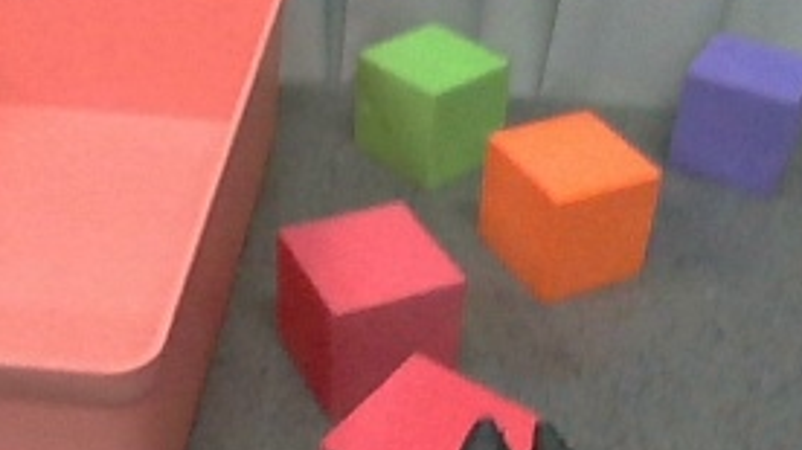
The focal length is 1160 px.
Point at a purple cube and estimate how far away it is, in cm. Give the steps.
Position in the image: (745, 88)
Endpoints: (722, 181), (761, 41)
Span in pixels = sqrt((761 - 722)^2 + (181 - 41)^2) = 145 px
Physical span ≈ 8.1 cm
Depth = focal length * physical span / span in pixels = 1160 * 8.1 / 145 = 64.8 cm
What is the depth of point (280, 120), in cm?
68.3
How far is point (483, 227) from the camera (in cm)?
59.0
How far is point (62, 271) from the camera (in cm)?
55.1
